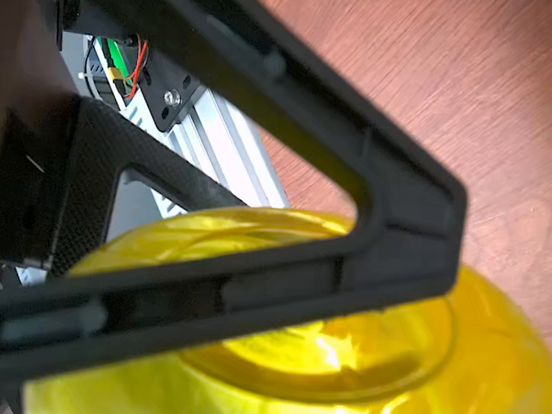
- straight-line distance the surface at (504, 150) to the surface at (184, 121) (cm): 23.7
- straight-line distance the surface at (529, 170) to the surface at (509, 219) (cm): 2.3
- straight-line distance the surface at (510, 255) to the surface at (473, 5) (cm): 11.1
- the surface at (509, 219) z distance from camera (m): 0.231
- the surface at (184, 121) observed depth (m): 0.379
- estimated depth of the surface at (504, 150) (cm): 23.1
